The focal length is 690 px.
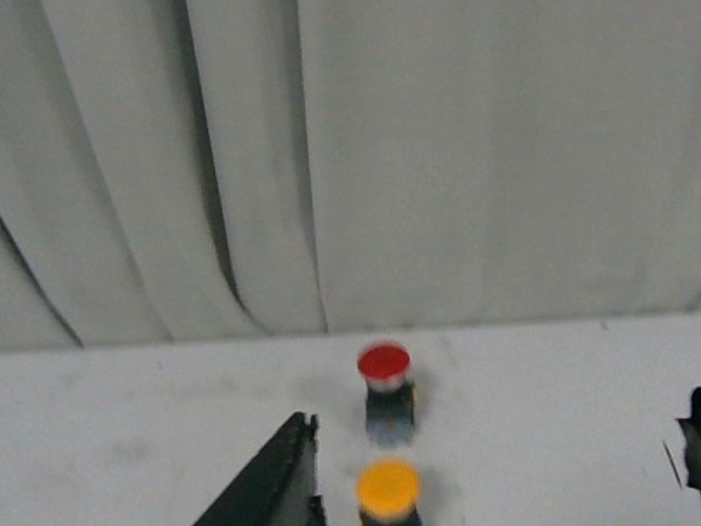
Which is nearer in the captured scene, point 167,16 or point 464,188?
point 167,16

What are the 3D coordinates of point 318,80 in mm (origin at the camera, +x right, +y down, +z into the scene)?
(-20, -117, 449)

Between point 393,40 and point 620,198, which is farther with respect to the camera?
point 620,198

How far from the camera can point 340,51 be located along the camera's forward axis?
1.432ft

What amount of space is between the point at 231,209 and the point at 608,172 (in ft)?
0.91

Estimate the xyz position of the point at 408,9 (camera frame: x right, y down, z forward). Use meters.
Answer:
(0.036, -0.155, 0.421)

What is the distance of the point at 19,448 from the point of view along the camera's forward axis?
59.4 centimetres

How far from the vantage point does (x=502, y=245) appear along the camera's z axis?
53.7 centimetres

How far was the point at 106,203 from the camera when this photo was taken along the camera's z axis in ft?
1.76

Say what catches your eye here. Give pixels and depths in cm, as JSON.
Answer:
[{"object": "yellow button", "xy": [391, 512], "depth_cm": 41.5}]

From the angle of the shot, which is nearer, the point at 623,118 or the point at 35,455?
the point at 623,118

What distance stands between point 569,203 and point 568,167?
3.3cm

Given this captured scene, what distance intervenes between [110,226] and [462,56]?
0.30m

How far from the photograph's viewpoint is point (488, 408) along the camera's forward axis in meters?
0.56

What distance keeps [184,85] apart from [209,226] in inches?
4.36

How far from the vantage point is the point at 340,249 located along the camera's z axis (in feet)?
1.76

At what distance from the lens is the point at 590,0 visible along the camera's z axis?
16.31 inches

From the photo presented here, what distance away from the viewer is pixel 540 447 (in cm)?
52.6
